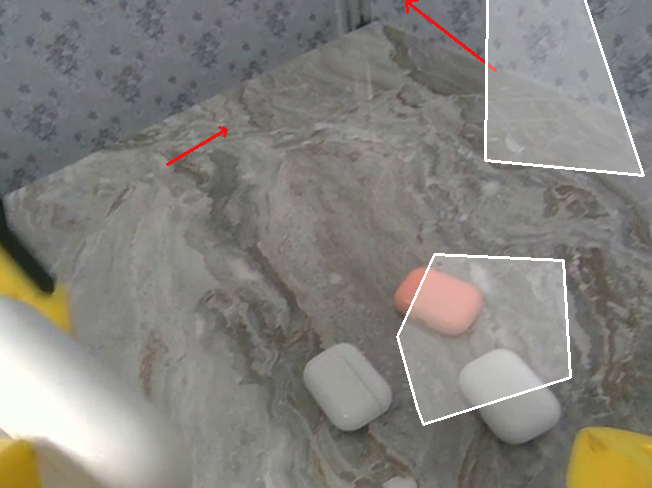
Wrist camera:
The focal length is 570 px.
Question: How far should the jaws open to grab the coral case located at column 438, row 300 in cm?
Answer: 5.8 cm, roughly.

